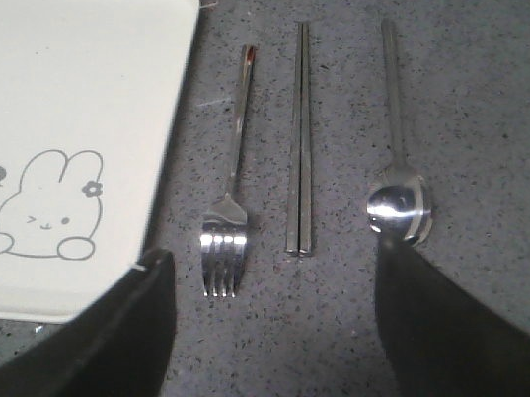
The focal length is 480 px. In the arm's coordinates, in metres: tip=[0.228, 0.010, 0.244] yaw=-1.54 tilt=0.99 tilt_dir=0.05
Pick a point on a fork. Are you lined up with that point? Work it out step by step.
Fork: pixel (224, 228)
Where the gripper would land if it went straight down: (294, 393)
Gap right in the picture: about -0.035 m
Gap up in the picture: about 0.080 m
Picture right, in the arm's axes = (cos(yaw), sin(yaw)) = (cos(-1.54), sin(-1.54)) = (0.031, -1.000)
Picture up, in the arm's axes = (-sin(yaw), cos(yaw)) = (1.000, 0.031)
Move = gap right * picture right + gap up * picture up = -0.035 * (0.031, -1.000) + 0.080 * (1.000, 0.031) = (0.079, 0.037) m
Goal = tip + move = (0.228, 0.010) + (0.079, 0.037) = (0.307, 0.047) m
Length of the move = sqrt(0.079^2 + 0.037^2) = 0.087 m
Lined up (within 0.02 m)? 0.087 >= 0.02, so no
